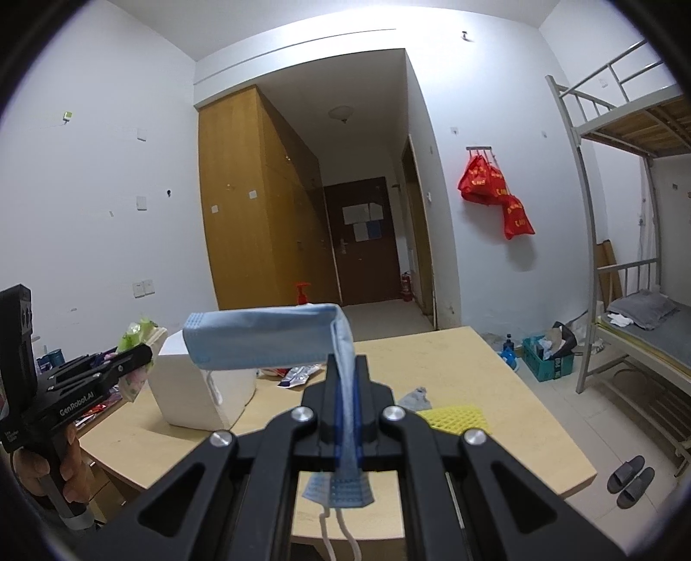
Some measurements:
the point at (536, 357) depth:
1.45 m
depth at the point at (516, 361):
1.68 m
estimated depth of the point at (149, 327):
0.20 m
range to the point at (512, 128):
1.40 m
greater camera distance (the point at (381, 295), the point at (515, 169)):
The point at (381, 295)
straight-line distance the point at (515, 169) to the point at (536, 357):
1.35 m
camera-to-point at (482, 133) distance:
1.45 m
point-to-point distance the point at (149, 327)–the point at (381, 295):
4.33 m
